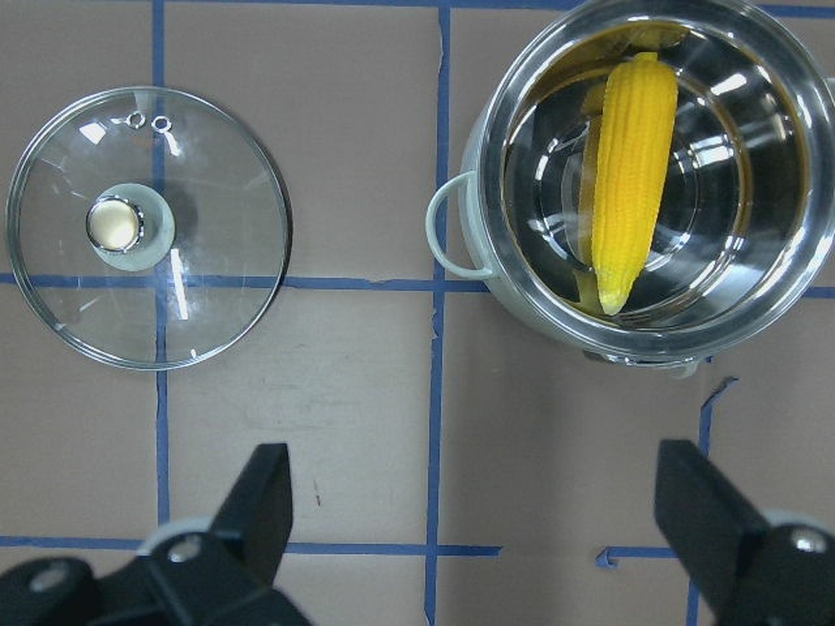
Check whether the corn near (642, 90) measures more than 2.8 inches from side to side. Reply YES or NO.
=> NO.
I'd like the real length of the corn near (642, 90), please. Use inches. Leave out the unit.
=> 7.3
